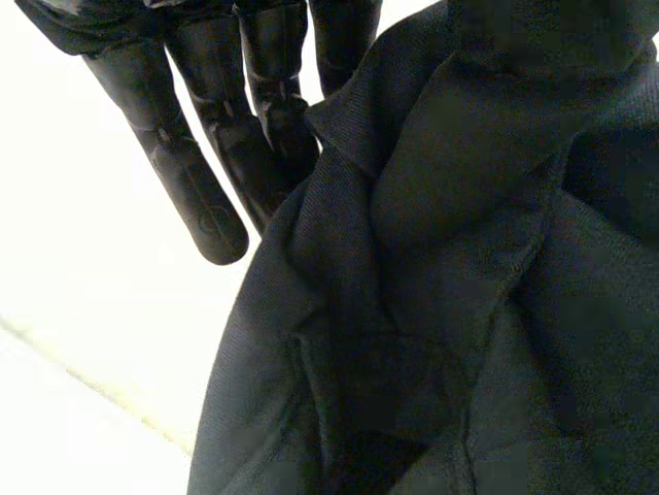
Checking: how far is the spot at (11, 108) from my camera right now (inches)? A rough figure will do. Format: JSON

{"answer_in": 18}

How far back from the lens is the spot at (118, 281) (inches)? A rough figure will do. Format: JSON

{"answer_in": 20}

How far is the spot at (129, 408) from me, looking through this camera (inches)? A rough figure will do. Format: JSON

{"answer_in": 20}

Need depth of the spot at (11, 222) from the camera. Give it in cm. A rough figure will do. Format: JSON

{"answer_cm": 47}

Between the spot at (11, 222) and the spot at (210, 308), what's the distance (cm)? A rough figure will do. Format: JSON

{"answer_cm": 25}

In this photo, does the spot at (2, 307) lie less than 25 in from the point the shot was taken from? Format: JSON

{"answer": true}

